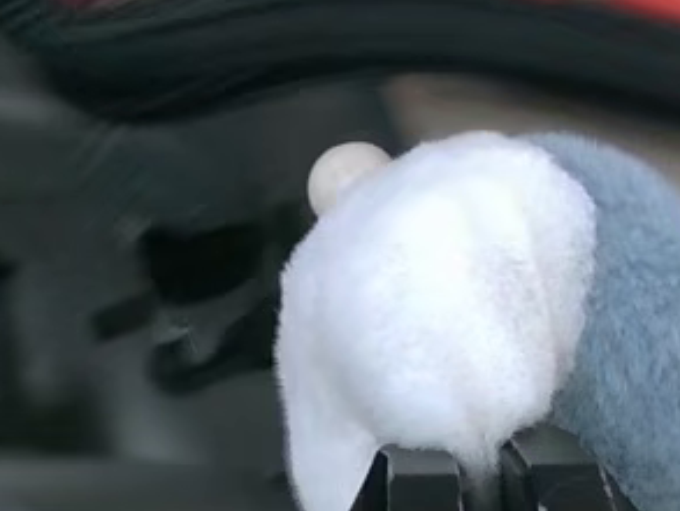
Which is nearer to us in this shot, point (189,3) or point (620,414)?
Answer: point (620,414)
Give the depth of point (671,24) relative to the camera. [meters]
Answer: 0.185
Of the two, point (479,180) and point (216,80), which is closest to the camera?
Answer: point (479,180)
Can you tell how far point (565,186) is from the camera? [meters]
Answer: 0.104
Say the depth of point (404,284). [meters]
Answer: 0.094
